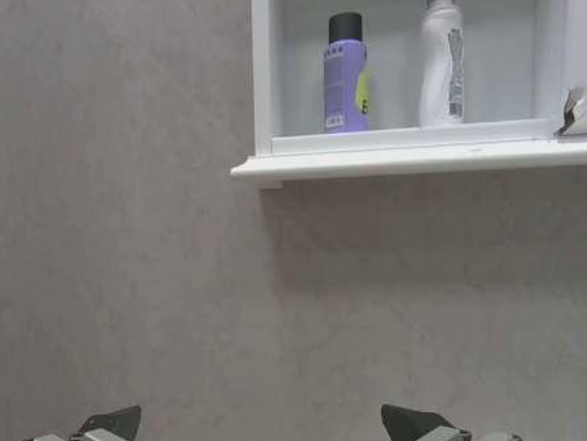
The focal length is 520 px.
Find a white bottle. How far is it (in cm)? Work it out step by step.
Location: (442, 57)
Edge pixels: (425, 53), (461, 53)
Apparent size = 461 - 425 = 36 px
Physical size ≈ 3.0 cm
Depth = focal length * physical size / apparent size = 520 * 3.0 / 36 = 43.3 cm
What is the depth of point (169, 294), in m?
0.612
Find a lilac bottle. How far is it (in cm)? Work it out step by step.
Location: (347, 74)
Edge pixels: (342, 13), (346, 131)
Apparent size = sqrt((346 - 342)^2 + (131 - 13)^2) = 118 px
Physical size ≈ 10.0 cm
Depth = focal length * physical size / apparent size = 520 * 10.0 / 118 = 44.1 cm
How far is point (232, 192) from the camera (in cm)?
57.3
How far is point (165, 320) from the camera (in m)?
0.626
